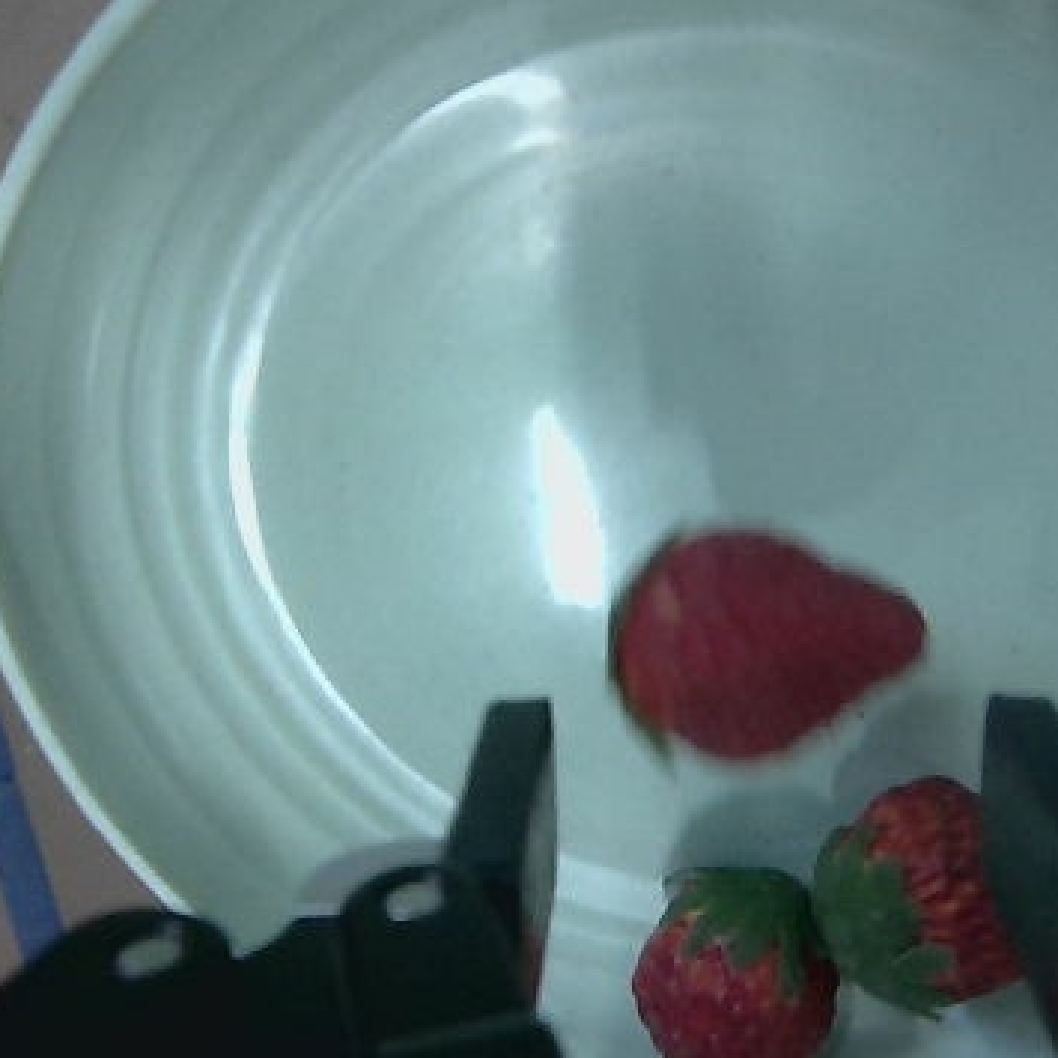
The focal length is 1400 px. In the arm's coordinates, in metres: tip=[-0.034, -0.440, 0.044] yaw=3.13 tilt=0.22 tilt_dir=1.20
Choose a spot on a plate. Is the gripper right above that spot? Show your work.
Plate: pixel (818, 147)
Spot straight below the gripper: (783, 631)
Error right in the picture ≈ 0.003 m
Error up in the picture ≈ 0.064 m
Picture right, in the arm's axes = (cos(yaw), sin(yaw)) = (cos(3.13), sin(3.13)) = (-1.000, 0.012)
Picture up, in the arm's axes = (-sin(yaw), cos(yaw)) = (-0.012, -1.000)
Move = error right × picture right + error up × picture up = 0.003 × (-1.000, 0.012) + 0.064 × (-0.012, -1.000) = (-0.004, -0.064) m
New position = tip + move = (-0.034, -0.440) + (-0.004, -0.064) = (-0.038, -0.504) m
Distance to move = √((-0.004)² + (-0.064)²) = 0.064 m
Lined up (within 0.02 m)? 0.064 ≥ 0.02, so no
